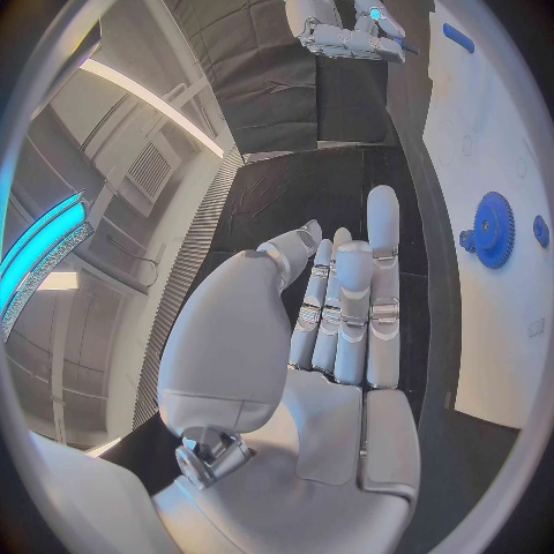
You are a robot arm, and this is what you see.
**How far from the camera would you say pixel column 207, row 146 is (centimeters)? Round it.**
Approx. 144 cm.

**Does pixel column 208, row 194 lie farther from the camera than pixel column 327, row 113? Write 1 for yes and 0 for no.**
1

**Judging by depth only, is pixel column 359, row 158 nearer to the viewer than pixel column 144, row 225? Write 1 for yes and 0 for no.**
1

